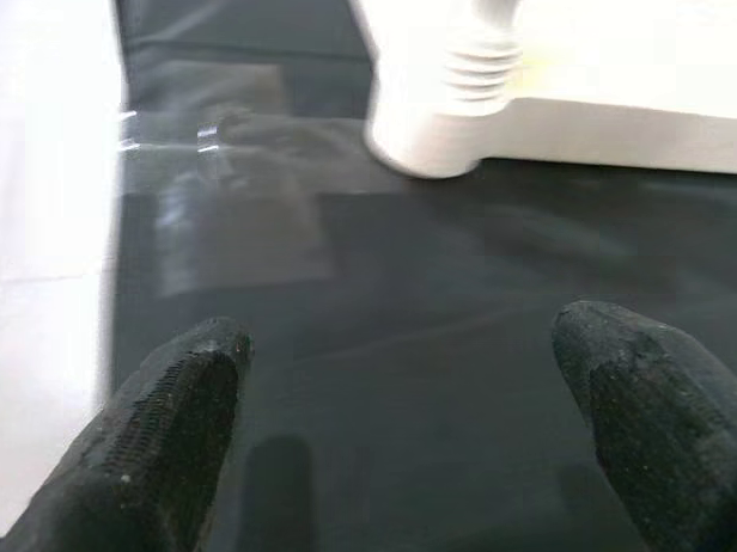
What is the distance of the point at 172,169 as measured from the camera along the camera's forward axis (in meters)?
0.20

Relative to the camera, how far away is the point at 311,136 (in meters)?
0.23

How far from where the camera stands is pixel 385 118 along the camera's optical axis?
8.64 inches

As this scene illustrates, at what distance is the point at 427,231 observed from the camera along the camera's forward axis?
0.21 meters

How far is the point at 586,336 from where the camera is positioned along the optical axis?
0.09 metres

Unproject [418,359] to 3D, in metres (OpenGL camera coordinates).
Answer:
(0.017, -0.029, -0.169)

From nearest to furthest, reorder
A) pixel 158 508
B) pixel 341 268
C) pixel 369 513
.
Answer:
1. pixel 158 508
2. pixel 369 513
3. pixel 341 268

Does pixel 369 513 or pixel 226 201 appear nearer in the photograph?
pixel 369 513

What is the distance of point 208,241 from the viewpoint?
186 millimetres

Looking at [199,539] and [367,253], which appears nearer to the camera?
[199,539]

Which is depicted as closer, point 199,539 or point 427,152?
point 199,539

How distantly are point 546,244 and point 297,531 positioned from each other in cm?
15.7

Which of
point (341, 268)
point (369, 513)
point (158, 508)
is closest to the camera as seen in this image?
point (158, 508)

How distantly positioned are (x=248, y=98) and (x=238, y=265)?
0.351 ft

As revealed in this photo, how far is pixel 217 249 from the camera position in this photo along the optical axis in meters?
0.18

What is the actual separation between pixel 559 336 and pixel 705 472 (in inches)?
1.49

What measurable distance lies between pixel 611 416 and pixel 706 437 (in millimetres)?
17

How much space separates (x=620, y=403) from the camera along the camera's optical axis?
0.08m

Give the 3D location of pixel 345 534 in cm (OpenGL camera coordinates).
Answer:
(-0.6, -7.1, -13.4)

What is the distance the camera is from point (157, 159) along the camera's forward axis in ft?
0.68

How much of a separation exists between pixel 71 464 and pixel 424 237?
16.4cm

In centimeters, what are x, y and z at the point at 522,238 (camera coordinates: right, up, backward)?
(6.9, 1.7, -21.9)

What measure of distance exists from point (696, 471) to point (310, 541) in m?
0.10
